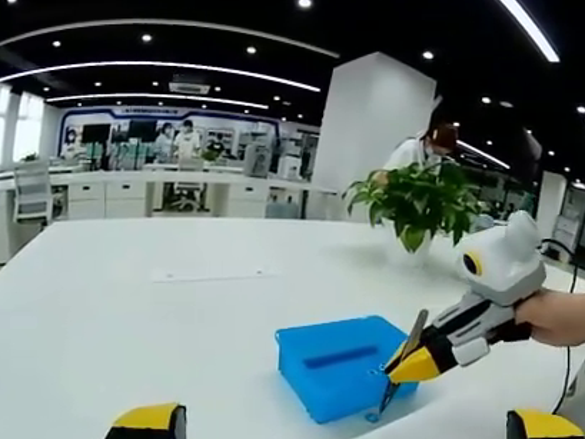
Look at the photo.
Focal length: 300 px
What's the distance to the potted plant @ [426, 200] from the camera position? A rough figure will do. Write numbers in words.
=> Twenty-nine inches.
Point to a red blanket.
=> Not in frame.
